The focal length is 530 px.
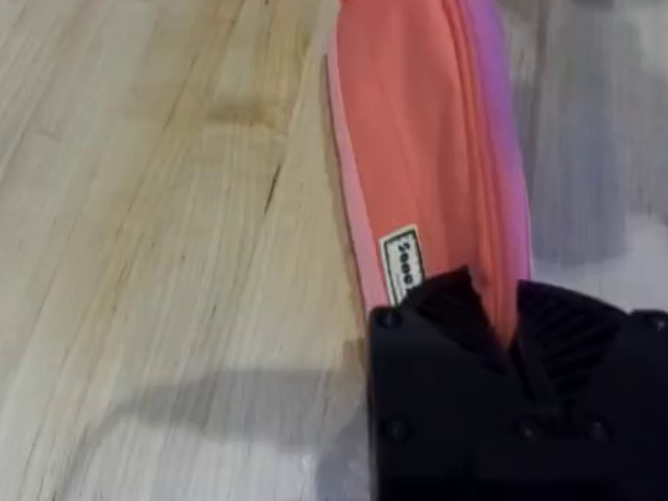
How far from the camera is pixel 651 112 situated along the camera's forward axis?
30.2cm

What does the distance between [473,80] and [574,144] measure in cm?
13.8

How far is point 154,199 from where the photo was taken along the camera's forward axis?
28.2 cm

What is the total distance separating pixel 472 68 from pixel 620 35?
7.81 inches

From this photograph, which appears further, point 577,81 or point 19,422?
point 577,81

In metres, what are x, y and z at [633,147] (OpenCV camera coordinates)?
(0.169, -0.058, 0.294)

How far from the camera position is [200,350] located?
254 millimetres

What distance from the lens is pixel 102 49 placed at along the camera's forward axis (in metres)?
0.318

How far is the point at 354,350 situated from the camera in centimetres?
25.3

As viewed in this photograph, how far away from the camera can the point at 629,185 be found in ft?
0.935

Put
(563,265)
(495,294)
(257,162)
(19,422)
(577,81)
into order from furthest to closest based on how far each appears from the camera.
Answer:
(577,81) → (257,162) → (563,265) → (19,422) → (495,294)

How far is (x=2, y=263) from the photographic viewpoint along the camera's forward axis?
0.886ft

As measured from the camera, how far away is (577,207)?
0.280m

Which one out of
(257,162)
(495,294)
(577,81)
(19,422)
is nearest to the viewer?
(495,294)

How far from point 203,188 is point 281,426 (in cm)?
12.8

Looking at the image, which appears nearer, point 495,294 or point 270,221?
point 495,294

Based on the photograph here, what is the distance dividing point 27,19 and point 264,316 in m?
0.232

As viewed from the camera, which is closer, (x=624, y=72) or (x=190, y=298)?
(x=190, y=298)

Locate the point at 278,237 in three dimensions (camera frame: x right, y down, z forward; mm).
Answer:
(-28, -7, 274)

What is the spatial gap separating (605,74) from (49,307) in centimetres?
32.9

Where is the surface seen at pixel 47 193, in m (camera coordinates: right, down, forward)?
(-0.147, -0.029, 0.284)

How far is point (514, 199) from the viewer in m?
0.177

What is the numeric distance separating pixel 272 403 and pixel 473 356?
12.6cm
